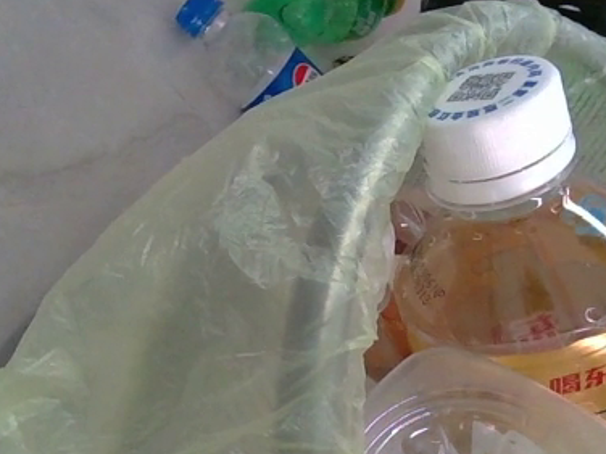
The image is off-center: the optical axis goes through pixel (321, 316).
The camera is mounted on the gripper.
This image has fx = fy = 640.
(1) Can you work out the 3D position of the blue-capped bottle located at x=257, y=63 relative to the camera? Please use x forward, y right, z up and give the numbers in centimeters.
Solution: (43.2, -4.4, 17.3)
